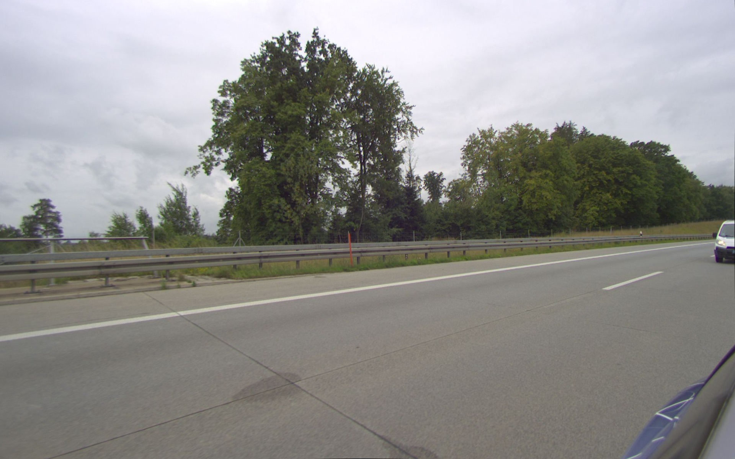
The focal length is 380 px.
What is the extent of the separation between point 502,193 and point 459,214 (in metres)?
8.03

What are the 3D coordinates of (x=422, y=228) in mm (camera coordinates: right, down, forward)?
(8224, 456, 52358)

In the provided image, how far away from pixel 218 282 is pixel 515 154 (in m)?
59.8

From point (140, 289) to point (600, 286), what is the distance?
1106cm

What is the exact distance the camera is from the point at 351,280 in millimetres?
10401

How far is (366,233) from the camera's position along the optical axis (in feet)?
150

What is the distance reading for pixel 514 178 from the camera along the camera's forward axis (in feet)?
195

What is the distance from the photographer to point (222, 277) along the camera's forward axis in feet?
34.2

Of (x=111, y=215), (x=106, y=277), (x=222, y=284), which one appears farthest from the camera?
(x=111, y=215)

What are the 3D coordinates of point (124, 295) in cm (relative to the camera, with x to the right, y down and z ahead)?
(-507, 145, 810)

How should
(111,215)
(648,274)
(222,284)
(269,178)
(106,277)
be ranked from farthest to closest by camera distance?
1. (111,215)
2. (269,178)
3. (648,274)
4. (106,277)
5. (222,284)

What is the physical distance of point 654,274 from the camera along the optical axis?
12.0m

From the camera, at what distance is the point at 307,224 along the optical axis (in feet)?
118

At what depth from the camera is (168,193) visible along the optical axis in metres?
52.3

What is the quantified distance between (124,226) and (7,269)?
3296 centimetres

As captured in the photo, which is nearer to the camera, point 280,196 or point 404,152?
point 280,196

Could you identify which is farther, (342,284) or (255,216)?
(255,216)

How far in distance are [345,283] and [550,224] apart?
204 feet

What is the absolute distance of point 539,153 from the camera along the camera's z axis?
203 ft

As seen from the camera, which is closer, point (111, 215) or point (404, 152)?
point (111, 215)

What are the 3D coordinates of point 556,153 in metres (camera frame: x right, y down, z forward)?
(30.89, -10.91, 60.48)

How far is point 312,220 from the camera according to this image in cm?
3588

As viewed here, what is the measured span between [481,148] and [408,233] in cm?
2313
